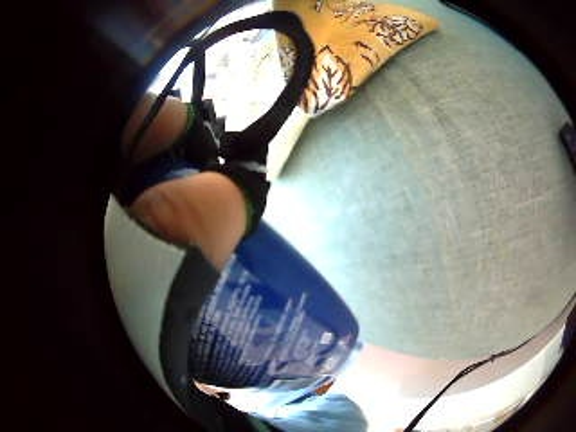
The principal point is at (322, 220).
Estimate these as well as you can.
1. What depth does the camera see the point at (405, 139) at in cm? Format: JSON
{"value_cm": 7.5}
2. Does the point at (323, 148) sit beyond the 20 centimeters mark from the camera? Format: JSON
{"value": false}
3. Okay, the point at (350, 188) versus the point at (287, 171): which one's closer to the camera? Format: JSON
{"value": "point at (350, 188)"}
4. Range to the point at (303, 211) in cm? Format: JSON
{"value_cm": 17.2}
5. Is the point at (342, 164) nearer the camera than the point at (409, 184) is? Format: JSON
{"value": false}
